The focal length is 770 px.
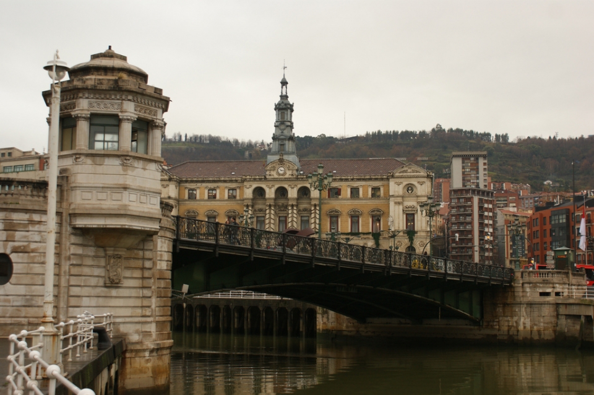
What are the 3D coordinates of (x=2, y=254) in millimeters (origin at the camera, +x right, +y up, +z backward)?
(-8754, -1699, -22781)

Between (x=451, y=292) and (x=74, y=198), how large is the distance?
128 ft

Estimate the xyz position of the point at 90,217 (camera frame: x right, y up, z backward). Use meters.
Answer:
(-6.30, -0.59, -23.34)

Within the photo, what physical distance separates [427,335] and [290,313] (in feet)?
49.5

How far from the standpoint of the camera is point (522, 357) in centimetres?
5200

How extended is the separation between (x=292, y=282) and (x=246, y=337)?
34428 millimetres

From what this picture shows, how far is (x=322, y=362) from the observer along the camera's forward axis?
47.8 m

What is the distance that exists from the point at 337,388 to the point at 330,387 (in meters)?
0.53

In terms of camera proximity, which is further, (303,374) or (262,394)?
(303,374)

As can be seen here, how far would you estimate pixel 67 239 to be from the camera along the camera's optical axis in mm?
23312

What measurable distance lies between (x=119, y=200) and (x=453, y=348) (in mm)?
39878

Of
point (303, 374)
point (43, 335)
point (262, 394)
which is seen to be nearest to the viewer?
point (43, 335)

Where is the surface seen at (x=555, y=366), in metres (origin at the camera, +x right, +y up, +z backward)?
(15.77, -10.30, -46.72)

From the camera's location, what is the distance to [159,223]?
25.0 m

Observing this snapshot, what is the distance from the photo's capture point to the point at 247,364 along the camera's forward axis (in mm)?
46031

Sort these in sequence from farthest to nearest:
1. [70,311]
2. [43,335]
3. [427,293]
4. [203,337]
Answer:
1. [203,337]
2. [427,293]
3. [70,311]
4. [43,335]

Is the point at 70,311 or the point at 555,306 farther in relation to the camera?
the point at 555,306

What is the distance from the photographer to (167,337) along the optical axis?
86.4 ft

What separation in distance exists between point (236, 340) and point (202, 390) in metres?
33.3

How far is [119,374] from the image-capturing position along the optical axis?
955 inches

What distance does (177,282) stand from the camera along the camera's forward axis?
33.6m

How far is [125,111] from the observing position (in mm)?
24188

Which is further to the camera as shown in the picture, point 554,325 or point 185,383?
point 554,325
